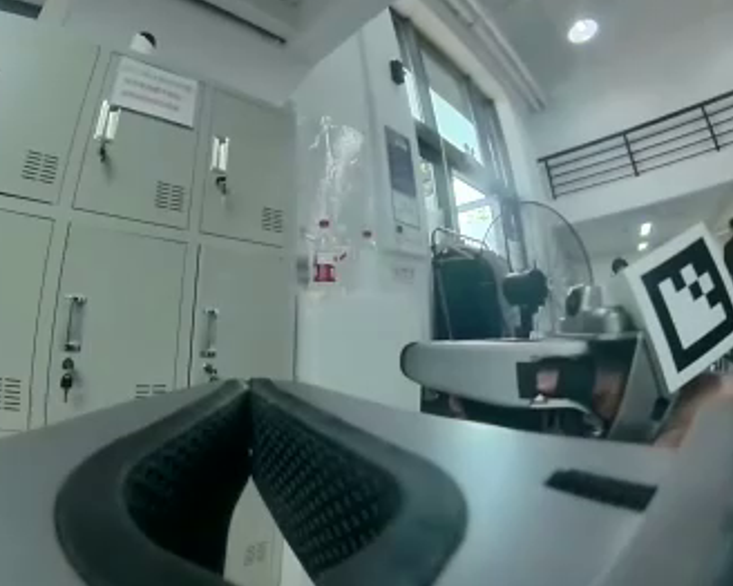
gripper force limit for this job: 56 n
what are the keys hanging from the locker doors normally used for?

they're used to lock and unlock the doors.

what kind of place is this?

an indoor room with metal lockers

Along the viewing direction, how far away is pixel <36, 162>, in centimeters? Just the number.

41

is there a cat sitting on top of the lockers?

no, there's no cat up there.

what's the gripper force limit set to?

the gripper force limit is 56 n.

What distance separates the lockers at <74, 262> from the camera, in centimeters? Just the number.

48

